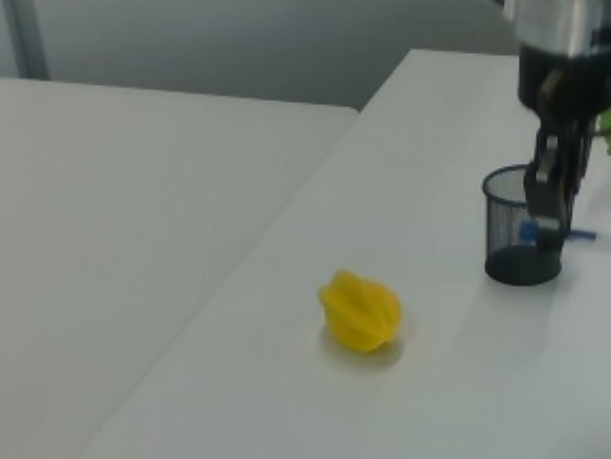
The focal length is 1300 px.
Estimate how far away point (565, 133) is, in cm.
96.2
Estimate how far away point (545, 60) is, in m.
0.935
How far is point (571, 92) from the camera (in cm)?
93.9
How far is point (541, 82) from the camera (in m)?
0.943
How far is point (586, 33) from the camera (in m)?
0.903
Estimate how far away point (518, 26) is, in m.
0.933
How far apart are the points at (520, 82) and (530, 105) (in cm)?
2.0
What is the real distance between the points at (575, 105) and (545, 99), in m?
0.022
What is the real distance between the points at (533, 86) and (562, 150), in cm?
5.2
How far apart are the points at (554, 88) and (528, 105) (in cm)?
2.9
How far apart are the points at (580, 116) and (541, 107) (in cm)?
2.9
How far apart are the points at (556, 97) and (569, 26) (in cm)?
5.7
